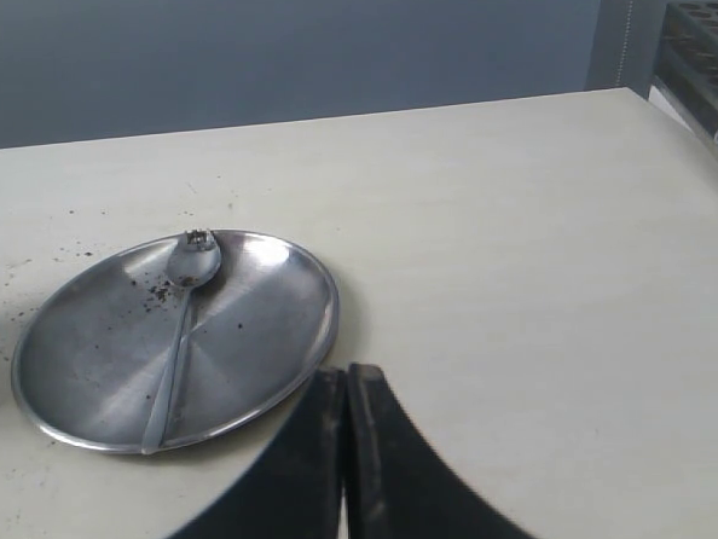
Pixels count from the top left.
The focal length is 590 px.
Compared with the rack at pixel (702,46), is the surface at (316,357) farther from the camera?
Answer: nope
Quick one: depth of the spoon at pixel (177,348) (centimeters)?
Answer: around 38.7 centimeters
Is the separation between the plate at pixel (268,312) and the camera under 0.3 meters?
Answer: nope
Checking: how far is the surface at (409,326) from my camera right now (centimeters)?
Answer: around 39.6 centimeters
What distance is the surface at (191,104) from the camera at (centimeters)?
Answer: around 83.5 centimeters
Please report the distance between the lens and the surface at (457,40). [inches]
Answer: around 32.6 inches
